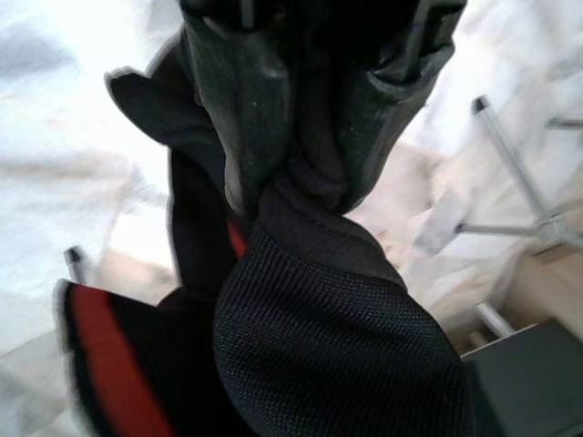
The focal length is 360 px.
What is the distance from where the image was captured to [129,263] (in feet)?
2.884

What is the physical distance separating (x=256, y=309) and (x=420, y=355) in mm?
32

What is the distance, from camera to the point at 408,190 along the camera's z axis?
1028 mm

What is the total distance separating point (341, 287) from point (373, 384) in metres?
0.019

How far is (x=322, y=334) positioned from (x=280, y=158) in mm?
34

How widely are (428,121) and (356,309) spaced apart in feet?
3.103

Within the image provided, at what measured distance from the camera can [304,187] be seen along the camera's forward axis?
0.068 metres

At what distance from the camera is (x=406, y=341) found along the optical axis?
0.069 meters

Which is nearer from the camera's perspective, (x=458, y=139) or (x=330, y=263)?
(x=330, y=263)

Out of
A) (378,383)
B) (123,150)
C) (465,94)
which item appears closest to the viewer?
(378,383)

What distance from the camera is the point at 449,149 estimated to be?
3.224ft

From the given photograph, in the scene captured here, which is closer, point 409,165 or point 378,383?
point 378,383

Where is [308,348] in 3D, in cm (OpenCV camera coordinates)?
(0.3, 2.3, 6.8)

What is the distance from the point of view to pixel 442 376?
0.219ft

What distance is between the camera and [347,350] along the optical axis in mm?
68

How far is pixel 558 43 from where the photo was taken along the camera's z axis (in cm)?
89.7

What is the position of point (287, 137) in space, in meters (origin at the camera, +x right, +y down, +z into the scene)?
(-0.001, -0.016, 0.063)

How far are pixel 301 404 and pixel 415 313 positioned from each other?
0.092 ft

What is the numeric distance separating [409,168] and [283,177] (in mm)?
977

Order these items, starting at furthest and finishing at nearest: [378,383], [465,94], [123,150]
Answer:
[465,94], [123,150], [378,383]

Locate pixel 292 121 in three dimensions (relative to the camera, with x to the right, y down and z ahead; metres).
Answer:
(0.000, -0.018, 0.062)

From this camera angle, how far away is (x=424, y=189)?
1.044 metres
